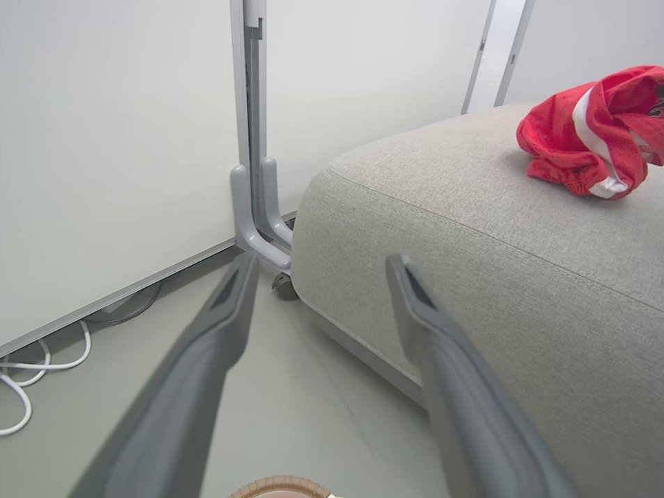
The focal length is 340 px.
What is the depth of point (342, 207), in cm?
43.7
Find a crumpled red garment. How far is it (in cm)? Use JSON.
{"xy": [554, 137], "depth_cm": 37.0}
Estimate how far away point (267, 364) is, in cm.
58.4
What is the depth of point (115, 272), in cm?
57.4
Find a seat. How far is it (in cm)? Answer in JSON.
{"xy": [512, 277], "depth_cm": 31.7}
